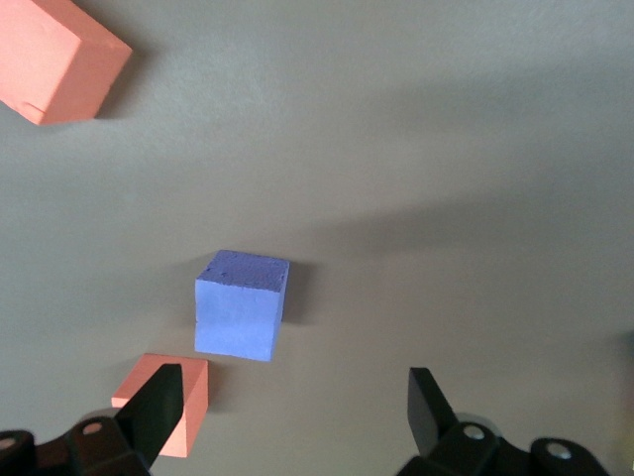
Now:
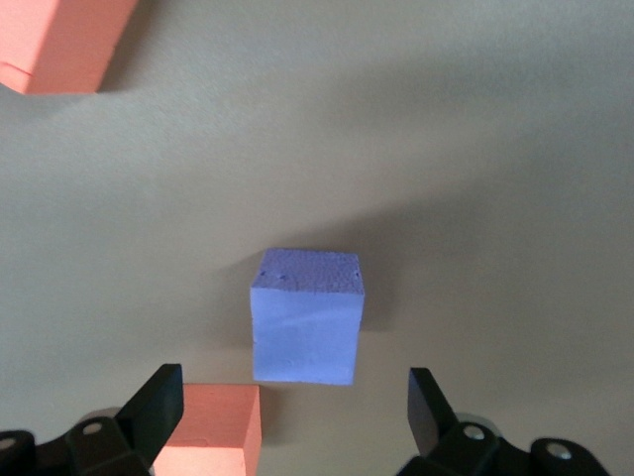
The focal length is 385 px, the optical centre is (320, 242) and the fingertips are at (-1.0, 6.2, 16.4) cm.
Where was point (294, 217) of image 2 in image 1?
[242, 227]
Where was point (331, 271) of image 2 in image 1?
[263, 272]
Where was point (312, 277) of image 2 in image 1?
[246, 275]
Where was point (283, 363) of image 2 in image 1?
[218, 340]
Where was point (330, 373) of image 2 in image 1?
[253, 351]
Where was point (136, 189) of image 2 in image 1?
[118, 195]
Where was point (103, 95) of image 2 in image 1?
[99, 121]
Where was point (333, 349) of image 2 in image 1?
[256, 333]
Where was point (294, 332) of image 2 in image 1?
[227, 317]
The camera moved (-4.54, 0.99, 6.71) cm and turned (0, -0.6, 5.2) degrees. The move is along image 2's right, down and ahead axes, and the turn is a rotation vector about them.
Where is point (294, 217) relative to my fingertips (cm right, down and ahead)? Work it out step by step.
Same point in image 1: (242, 227)
Lens distortion: small
Without the rotation = (242, 227) rotated by (0, 0.6, -5.2) degrees = (245, 234)
Parallax in x = 245 - 294 = -49 px
Pixels from centre = 245 - 320 = -75 px
Depth = (focal length × move right - pixels from centre × move ahead) / parallax = (385 × (-4.54) - (-75) × 6.71) / (-49) = (-1747.9 - (-503.25)) / (-49) = -1244.65 / (-49) = 25.4 cm
Right of the camera = (x - centre x) × depth / focal length = (294 - 320) × 25.4 / 385 = -1.7 cm
Down from the camera = (y - centre y) × depth / focal length = (217 - 242) × 25.4 / 385 = -1.6 cm
From the fingertips = (right, down, depth) - fingertips = (-1.7, -1.6, 25.4) - (-1.0, 6.2, 16.4) = (-0.7, -7.8, 9.0) cm
Between the fingers? no
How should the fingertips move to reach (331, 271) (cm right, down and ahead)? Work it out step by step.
Same point in image 1: (263, 272)
Lens distortion: small
Without the rotation = (263, 272) rotated by (0, 0.6, -5.2) degrees = (270, 277)
Parallax in x = 270 - 331 = -61 px
Pixels from centre = 270 - 320 = -50 px
Depth = (focal length × move right - pixels from centre × move ahead) / parallax = (385 × (-4.54) - (-50) × 6.71) / (-61) = (-1747.9 - (-335.5)) / (-61) = -1412.4 / (-61) = 23.2 cm
Right of the camera = (x - centre x) × depth / focal length = (331 - 320) × 23.2 / 385 = 0.7 cm
Down from the camera = (y - centre y) × depth / focal length = (271 - 242) × 23.2 / 385 = 1.7 cm
From the fingertips = (right, down, depth) - fingertips = (0.7, 1.7, 23.2) - (-1.0, 6.2, 16.4) = (1.7, -4.5, 6.8) cm
Between the fingers? no
